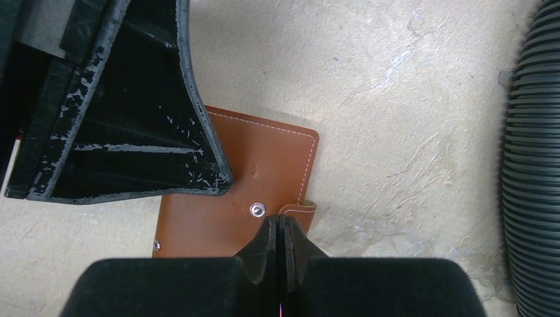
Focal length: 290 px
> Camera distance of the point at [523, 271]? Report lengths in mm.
175
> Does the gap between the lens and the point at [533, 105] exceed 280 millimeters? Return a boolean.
False
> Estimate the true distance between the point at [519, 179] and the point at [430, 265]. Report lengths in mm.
178
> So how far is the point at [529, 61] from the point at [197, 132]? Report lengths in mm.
180
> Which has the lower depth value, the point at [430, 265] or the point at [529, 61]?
point at [430, 265]
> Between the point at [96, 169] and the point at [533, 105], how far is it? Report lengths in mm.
215
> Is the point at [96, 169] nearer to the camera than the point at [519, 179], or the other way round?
point at [96, 169]
